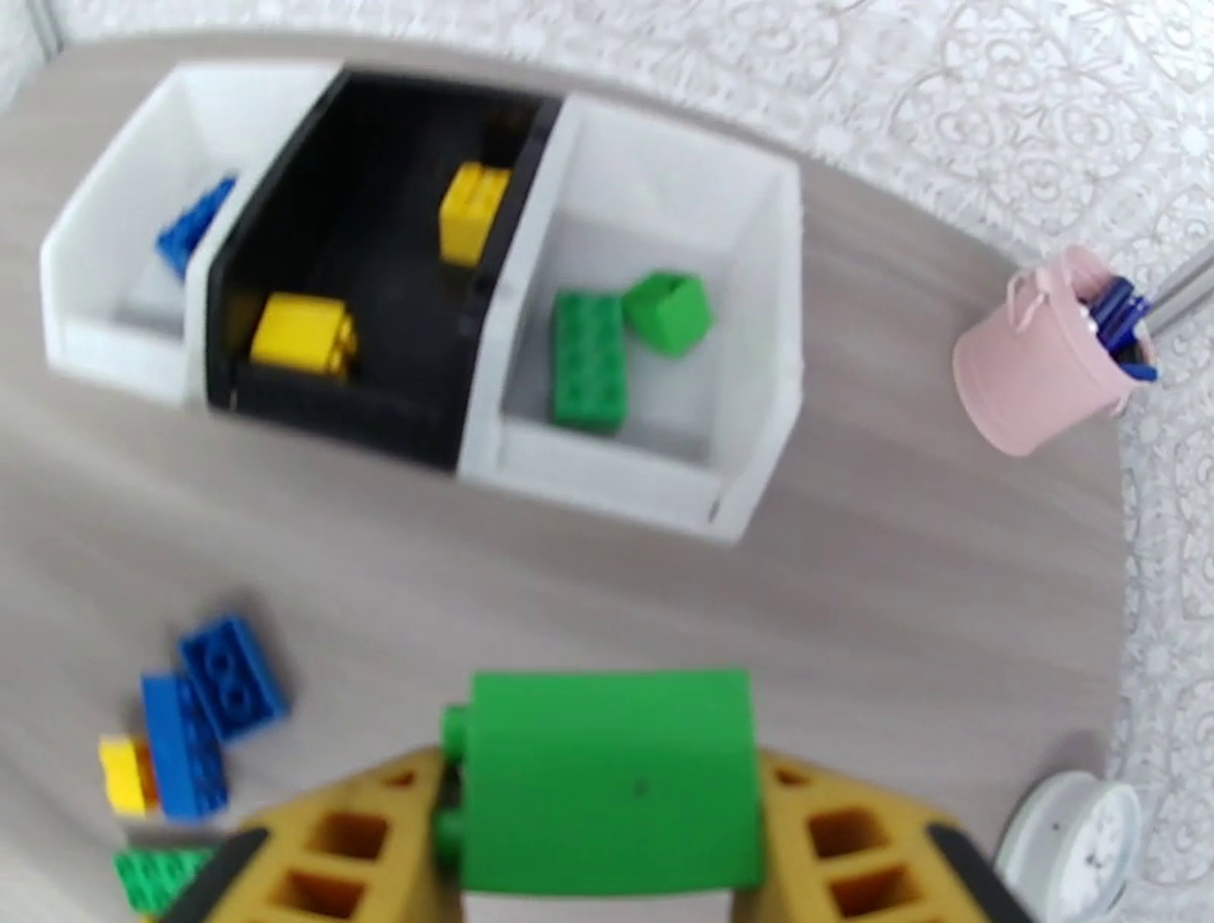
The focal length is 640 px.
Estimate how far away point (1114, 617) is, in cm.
32.8
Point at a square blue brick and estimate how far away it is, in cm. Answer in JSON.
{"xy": [242, 697], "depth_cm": 21.9}
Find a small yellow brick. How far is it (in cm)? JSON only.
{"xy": [469, 207], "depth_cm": 28.0}
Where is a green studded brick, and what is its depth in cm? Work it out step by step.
Pixel: (588, 319)
Edge pixels: (553, 362), (624, 362)
Size in pixels = 624 - 553 = 71 px
True size: about 3.2 cm
Depth = focal length * true size / size in pixels = 640 * 3.2 / 71 = 28.8 cm
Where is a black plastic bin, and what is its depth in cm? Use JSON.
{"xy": [339, 222], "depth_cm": 30.7}
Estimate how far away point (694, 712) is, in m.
0.073
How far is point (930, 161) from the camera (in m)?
0.393
